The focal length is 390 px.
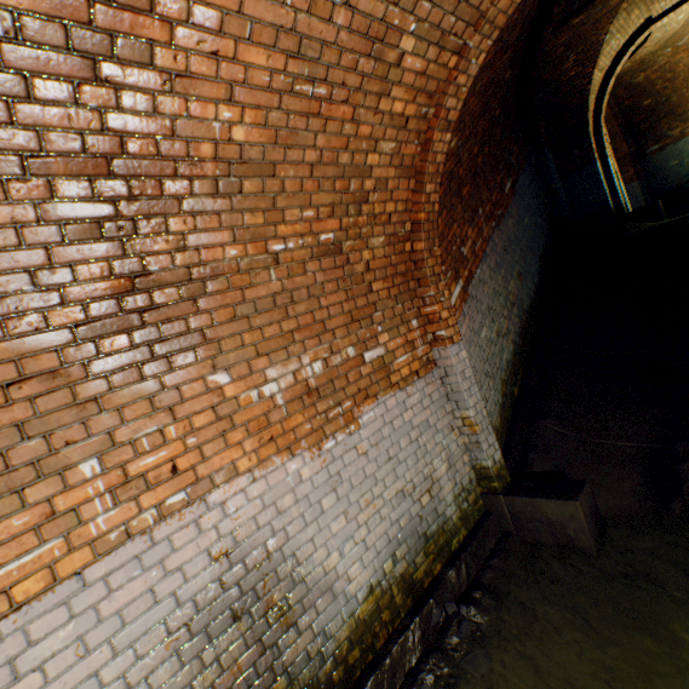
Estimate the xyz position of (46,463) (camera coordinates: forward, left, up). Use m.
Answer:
(1.83, 1.37, -0.55)

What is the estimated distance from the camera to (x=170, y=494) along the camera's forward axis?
7.06 feet

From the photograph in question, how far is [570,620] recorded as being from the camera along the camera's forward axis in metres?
3.03

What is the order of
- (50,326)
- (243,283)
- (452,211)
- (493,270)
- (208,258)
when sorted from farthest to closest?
(493,270) > (452,211) > (243,283) > (208,258) > (50,326)

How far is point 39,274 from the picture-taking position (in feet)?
5.78

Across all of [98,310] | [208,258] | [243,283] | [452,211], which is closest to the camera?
[98,310]

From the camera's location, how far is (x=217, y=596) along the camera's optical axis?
2218mm

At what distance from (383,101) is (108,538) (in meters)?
3.16

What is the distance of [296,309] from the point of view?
283 cm

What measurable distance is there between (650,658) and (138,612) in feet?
10.8

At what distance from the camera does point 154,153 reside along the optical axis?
1.91m

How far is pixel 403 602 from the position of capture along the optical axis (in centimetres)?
306

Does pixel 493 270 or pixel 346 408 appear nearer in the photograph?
pixel 346 408

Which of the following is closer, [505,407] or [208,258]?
[208,258]

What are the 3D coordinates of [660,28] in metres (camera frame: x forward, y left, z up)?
(9.56, -7.98, 7.98)

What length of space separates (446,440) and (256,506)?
207 centimetres

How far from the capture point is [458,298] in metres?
4.44

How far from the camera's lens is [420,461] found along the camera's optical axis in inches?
138

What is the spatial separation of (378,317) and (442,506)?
185 centimetres

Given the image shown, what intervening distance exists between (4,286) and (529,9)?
705 cm

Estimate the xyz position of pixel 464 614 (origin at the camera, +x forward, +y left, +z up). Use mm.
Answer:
(3109, -972, -2176)

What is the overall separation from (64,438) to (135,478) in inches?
15.3

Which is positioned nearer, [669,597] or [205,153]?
[205,153]
